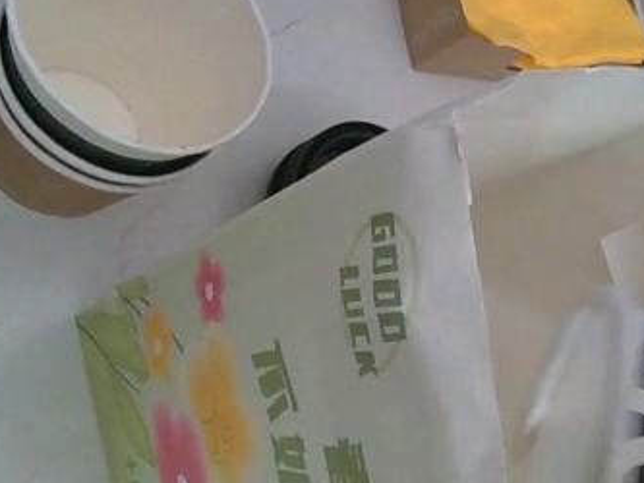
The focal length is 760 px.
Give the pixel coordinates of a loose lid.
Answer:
(325, 159)

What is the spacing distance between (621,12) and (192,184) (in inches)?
15.34

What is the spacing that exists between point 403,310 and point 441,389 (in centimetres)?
1.8

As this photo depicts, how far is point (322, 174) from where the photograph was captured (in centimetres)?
18.2

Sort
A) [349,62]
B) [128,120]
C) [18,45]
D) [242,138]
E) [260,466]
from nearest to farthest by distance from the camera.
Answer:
[260,466] → [18,45] → [128,120] → [242,138] → [349,62]

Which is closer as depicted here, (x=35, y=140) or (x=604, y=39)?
(x=35, y=140)

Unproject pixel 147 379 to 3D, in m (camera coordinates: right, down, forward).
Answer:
(-0.063, 0.051, 0.290)

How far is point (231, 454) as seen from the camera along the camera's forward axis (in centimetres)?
22.9

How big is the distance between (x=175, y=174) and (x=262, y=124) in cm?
15.4

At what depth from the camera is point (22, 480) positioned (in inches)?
13.31

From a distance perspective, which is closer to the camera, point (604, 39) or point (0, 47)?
point (0, 47)

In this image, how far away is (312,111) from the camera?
46.7cm

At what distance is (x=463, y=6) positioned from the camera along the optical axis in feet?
1.615

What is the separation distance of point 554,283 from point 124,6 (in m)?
0.199

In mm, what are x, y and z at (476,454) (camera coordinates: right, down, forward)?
(29, 40, 140)

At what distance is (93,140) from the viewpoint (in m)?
0.261

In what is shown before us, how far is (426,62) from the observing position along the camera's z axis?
516 mm

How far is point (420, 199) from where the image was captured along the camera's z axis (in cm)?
15.3
